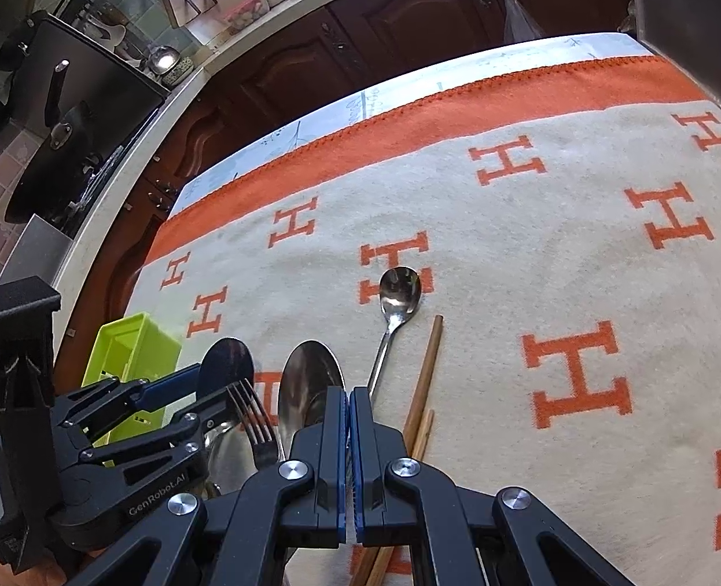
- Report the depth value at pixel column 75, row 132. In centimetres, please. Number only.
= 50.7
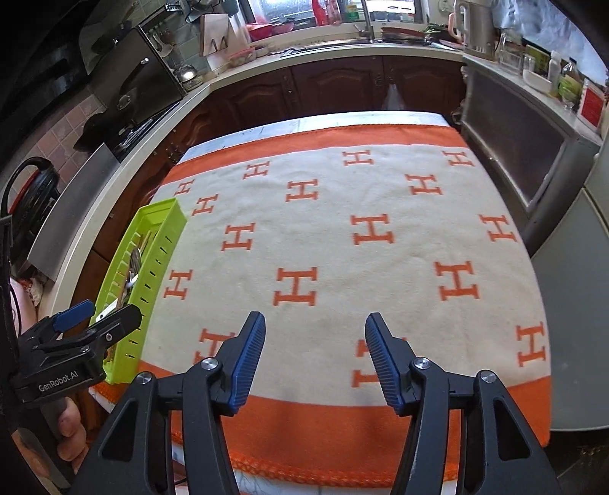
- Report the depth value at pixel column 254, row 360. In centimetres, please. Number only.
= 9.3
